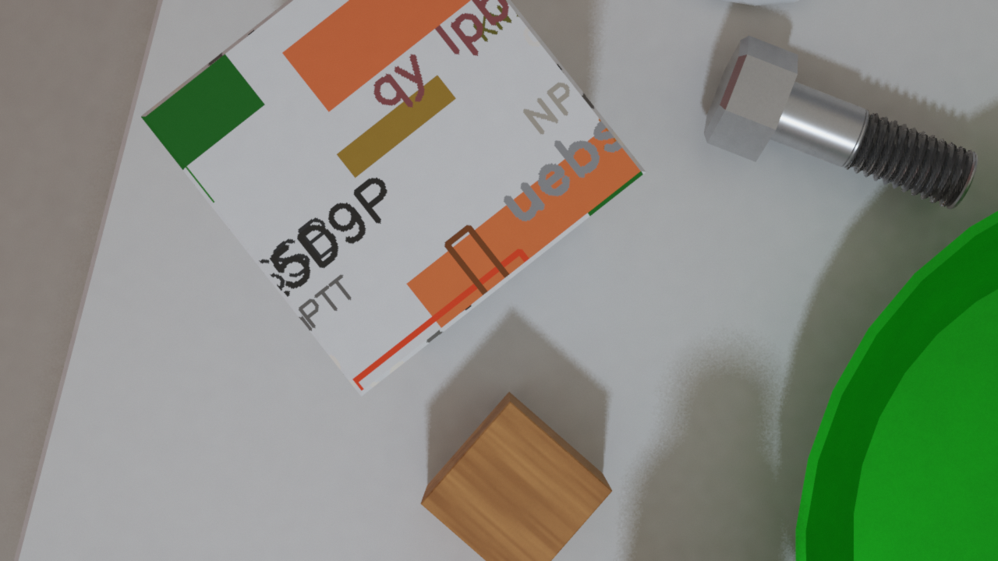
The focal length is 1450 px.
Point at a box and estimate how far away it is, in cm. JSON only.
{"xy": [391, 162], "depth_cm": 27.3}
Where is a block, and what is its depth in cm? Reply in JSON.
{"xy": [515, 488], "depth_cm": 42.6}
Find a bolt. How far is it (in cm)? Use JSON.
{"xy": [827, 128], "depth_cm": 44.1}
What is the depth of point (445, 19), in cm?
27.3
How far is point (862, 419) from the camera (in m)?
0.447
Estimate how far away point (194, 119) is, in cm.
27.3
